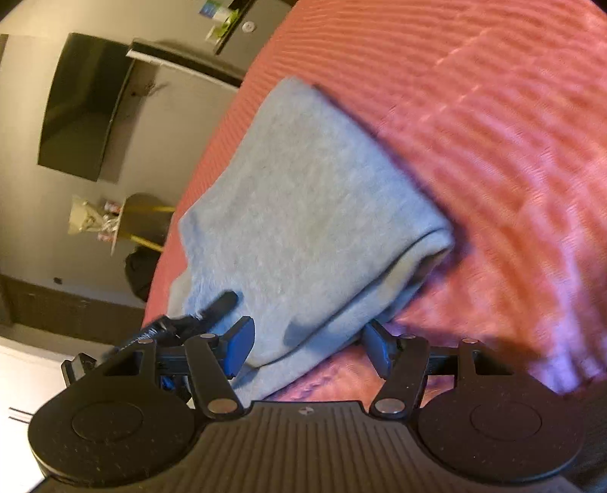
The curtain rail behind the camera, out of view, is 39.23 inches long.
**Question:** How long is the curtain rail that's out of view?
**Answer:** 39.23 inches

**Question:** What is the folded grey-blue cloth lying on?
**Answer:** The folded cloth is lying on a reddish, ribbed bedspread.

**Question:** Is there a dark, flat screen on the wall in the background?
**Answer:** Yes, there is.

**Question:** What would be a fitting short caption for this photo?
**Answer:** Gripper reaching for folded cloth

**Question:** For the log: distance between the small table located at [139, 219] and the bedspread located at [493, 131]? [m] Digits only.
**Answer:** 2.33

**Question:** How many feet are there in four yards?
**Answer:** There are 12 feet in four yards.

